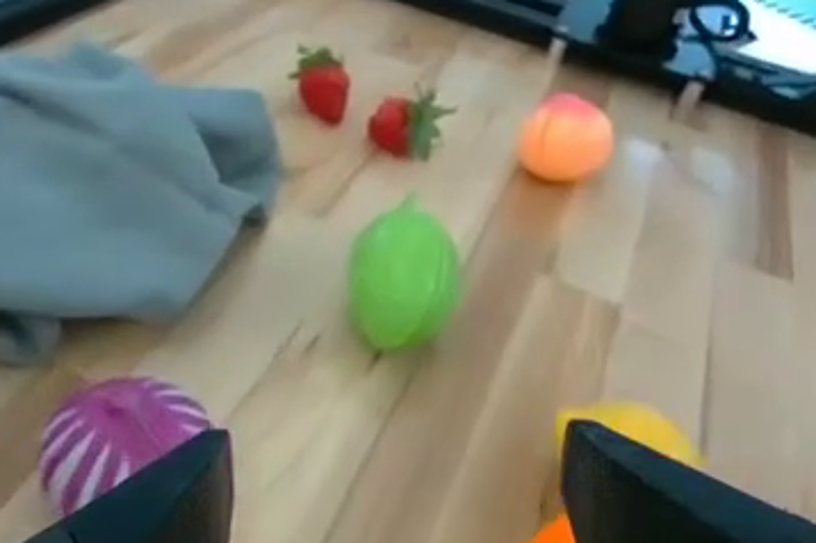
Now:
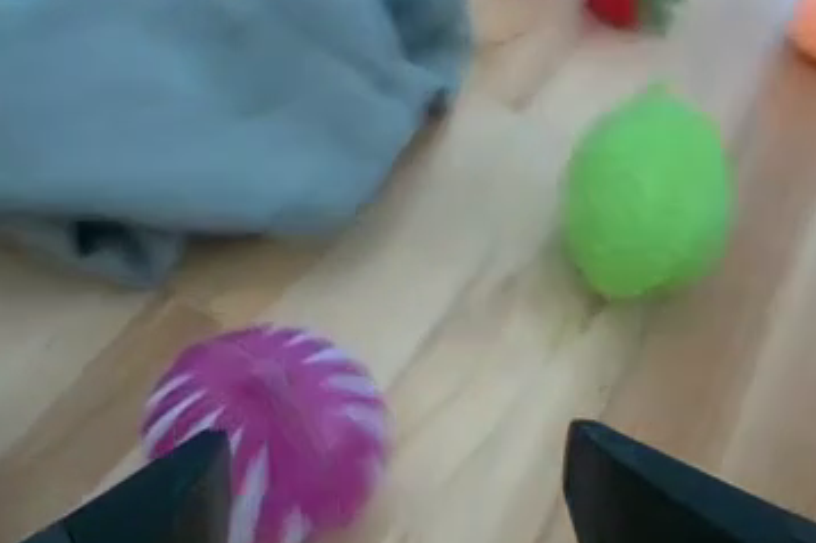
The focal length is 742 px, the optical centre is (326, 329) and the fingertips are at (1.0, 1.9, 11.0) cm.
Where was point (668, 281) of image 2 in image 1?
[418, 331]
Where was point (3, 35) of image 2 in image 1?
out of view
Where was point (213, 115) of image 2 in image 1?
[79, 229]
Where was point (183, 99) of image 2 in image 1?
[55, 218]
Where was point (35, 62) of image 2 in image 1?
out of view
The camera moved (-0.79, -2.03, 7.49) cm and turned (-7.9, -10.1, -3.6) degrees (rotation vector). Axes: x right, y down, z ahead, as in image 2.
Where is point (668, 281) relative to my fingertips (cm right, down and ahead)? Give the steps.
Match in image 1: (418, 331)
Lens distortion: small
Corrected for the turn = (418, 331) rotated by (7.9, 10.1, 3.6) degrees = (560, 236)
Shift in x = 560 - 668 = -108 px
Pixels from centre = 560 - 326 = 234 px
Depth = (focal length * move right - pixels from centre * move ahead) / shift = (742 * (-0.79) - 234 * 7.49) / (-108) = (-586.18 - 1752.66) / (-108) = -2338.84 / (-108) = 21.7 cm
Right of the camera = (x - centre x) * depth / focal length = (668 - 326) * 21.7 / 742 = 10.0 cm
Down from the camera = (y - centre y) * depth / focal length = (281 - 329) * 21.7 / 742 = -1.4 cm
From the fingertips = (right, down, depth) - fingertips = (10.0, -1.4, 21.7) - (1.0, 1.9, 11.0) = (9.0, -3.3, 10.7) cm
Would closing now pinch that exact spot? no
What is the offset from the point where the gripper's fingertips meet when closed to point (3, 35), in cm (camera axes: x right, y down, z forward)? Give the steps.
Match in image 1: out of view, so can't triangulate
Depth by eye ~ 19.8 cm
Right of the camera = (x - centre x) * depth / focal length = (3 - 326) * 19.8 / 742 = -8.6 cm
Down from the camera = (y - centre y) * depth / focal length = (35 - 329) * 19.8 / 742 = -7.8 cm
From the fingertips = (right, down, depth) - fingertips = (-8.6, -7.8, 19.8) - (1.0, 1.9, 11.0) = (-9.6, -9.7, 8.8) cm
Would closing now pinch that exact spot? no
